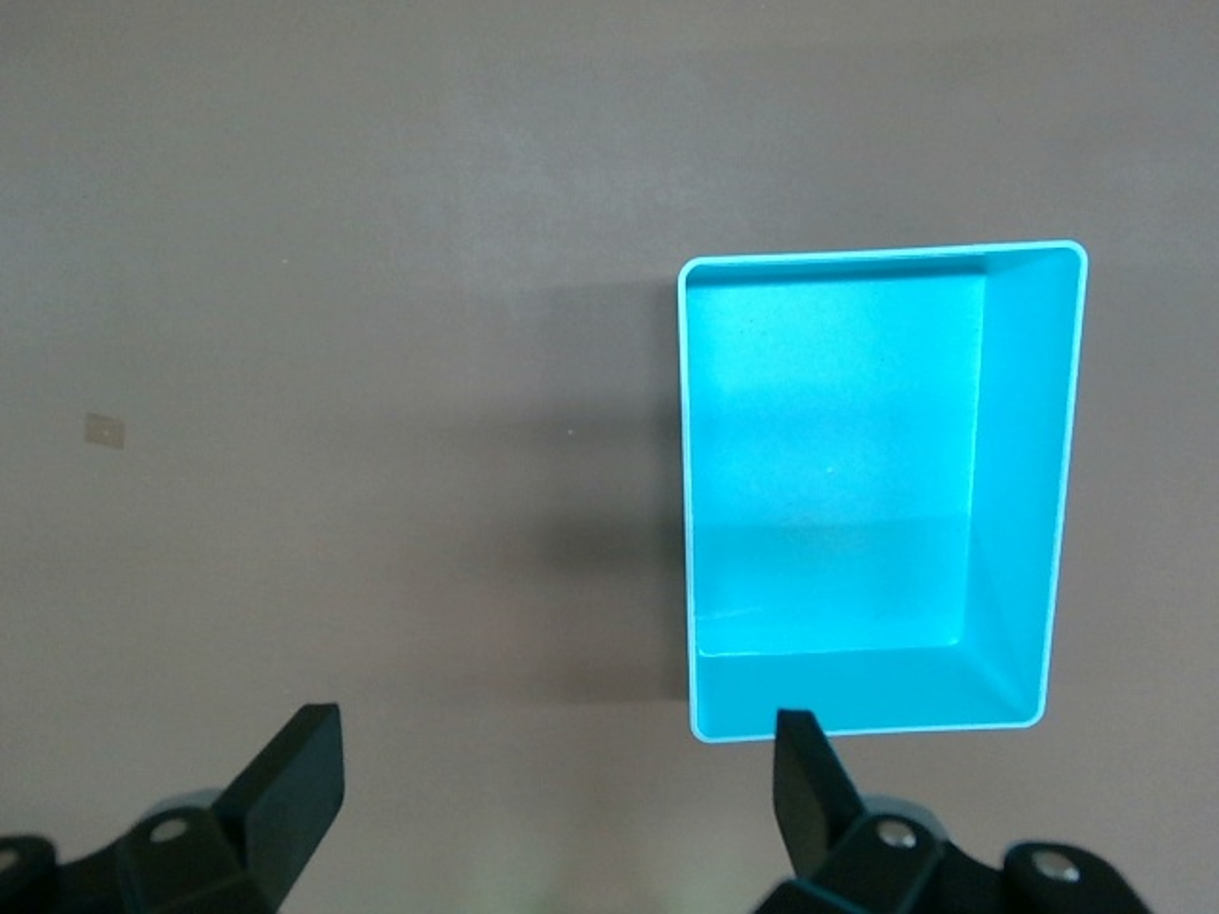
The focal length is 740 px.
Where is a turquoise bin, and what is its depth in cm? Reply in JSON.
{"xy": [879, 398], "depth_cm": 54.9}
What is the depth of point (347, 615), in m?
0.587
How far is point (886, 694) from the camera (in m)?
0.534
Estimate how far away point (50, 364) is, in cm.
54.2
